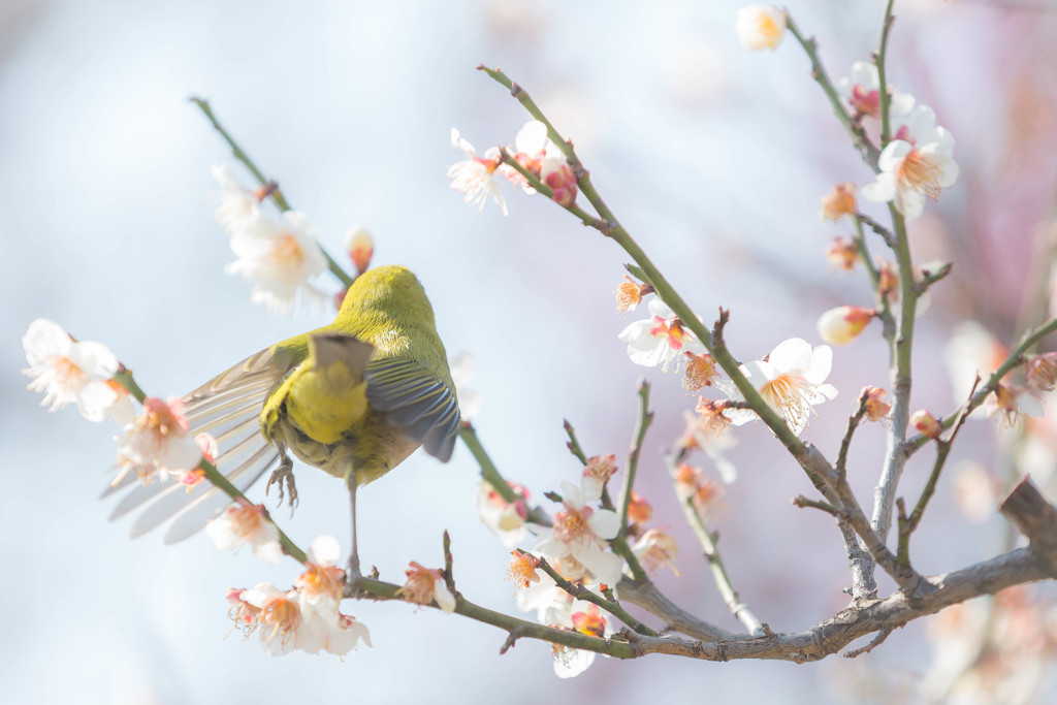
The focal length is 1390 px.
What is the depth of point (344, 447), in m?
0.385
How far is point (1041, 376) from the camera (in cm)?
31.5
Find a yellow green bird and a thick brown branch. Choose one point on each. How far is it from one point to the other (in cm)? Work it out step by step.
Yellow green bird: at (319, 406), depth ≈ 36.9 cm
Thick brown branch: at (859, 615), depth ≈ 29.4 cm
Difference in the image plane ≈ 13.2 cm
Depth difference = 36.9 - 29.4 = 7.5 cm
Total distance = √(difference in the image plane² + depth difference²) = √(13.2² + 7.5²) = 15.2 cm
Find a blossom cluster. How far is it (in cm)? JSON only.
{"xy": [111, 401], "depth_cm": 30.1}
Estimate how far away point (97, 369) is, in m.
0.296
